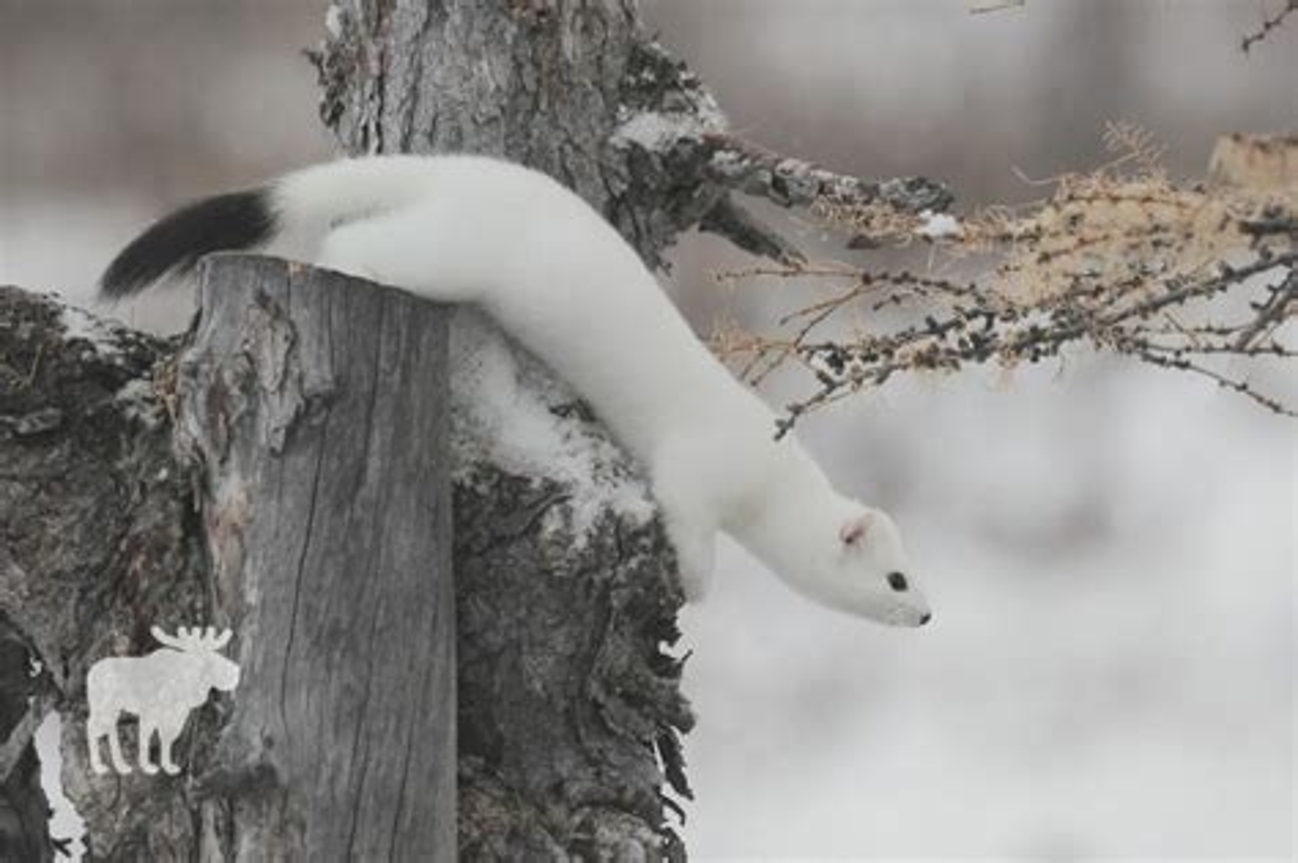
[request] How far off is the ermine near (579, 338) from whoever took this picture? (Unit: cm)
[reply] Depth: 101.9 centimeters.
